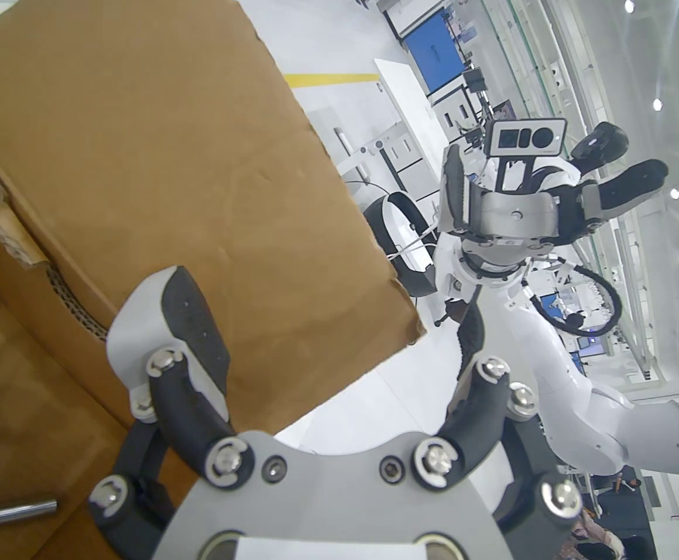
Prompt: Which one's further back, the surface at [45, 374] or the surface at [115, 494]? Answer in a sentence.
Response: The surface at [45, 374] lies farther out.

Prompt: Which one's further back, the surface at [561, 7] or the surface at [376, 457]? Answer in a sentence.
Response: The surface at [561, 7] lies farther out.

Prompt: Which one's further back, the surface at [418, 270] or the surface at [282, 3]? Answer in a sentence.
Response: The surface at [282, 3] lies farther out.

Prompt: Compute the norm of the vector from the surface at [282, 3] to the surface at [376, 457]. Round it. Tell me briefly.
Response: Looks like 3.0 metres.

